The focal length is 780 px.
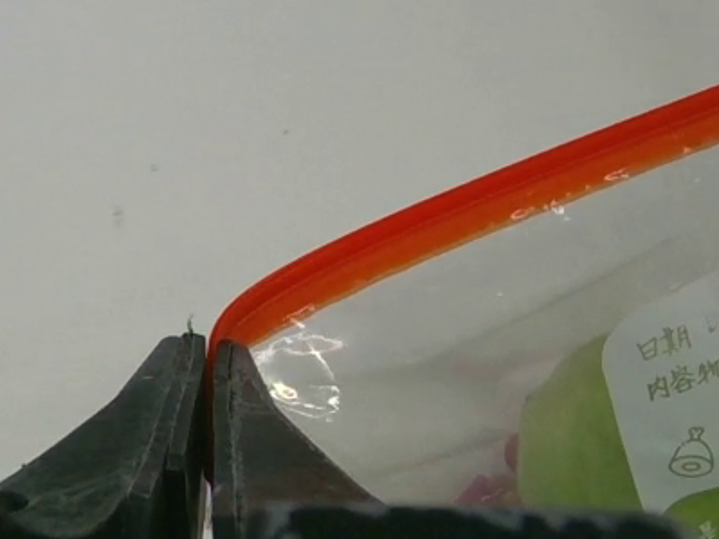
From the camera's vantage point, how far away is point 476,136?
1.465 feet

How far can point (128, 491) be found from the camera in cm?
7.6

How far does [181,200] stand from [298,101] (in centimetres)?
9.3

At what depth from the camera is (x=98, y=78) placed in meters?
0.443

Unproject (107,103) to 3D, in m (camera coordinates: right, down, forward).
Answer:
(-0.146, -0.096, 0.434)

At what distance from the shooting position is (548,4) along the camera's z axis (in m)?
0.502

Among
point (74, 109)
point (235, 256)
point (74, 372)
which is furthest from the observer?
point (74, 109)

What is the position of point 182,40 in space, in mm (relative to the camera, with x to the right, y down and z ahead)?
(-108, -139, 463)

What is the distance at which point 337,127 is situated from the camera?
44.2 centimetres

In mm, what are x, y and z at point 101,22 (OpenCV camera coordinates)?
(-159, -153, 464)

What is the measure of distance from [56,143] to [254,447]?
373 millimetres

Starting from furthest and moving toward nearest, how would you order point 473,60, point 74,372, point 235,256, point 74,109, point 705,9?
point 705,9, point 473,60, point 74,109, point 235,256, point 74,372

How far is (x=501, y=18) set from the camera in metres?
0.493

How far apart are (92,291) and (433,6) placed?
0.899 ft

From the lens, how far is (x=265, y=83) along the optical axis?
452 millimetres

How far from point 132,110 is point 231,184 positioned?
7.8 centimetres

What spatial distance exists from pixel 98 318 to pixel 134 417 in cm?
28.8

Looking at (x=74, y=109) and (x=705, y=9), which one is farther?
(x=705, y=9)

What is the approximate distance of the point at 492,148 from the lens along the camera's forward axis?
44.4 cm

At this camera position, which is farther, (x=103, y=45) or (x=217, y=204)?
(x=103, y=45)

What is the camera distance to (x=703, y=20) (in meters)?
0.506

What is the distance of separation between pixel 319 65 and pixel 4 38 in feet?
0.637

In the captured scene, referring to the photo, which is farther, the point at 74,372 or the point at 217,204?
the point at 217,204
